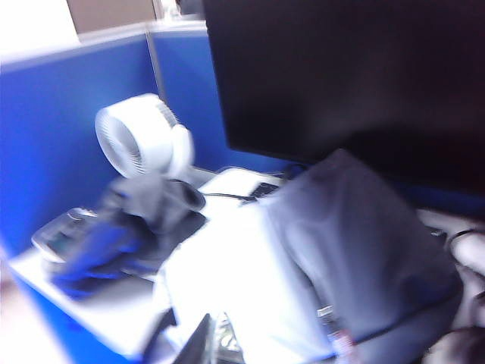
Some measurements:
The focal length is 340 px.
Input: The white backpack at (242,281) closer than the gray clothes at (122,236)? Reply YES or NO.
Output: YES
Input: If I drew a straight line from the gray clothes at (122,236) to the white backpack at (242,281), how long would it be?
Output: 0.252 m
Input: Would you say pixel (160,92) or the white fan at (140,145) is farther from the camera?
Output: pixel (160,92)
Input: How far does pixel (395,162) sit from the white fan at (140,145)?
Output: 0.584 m
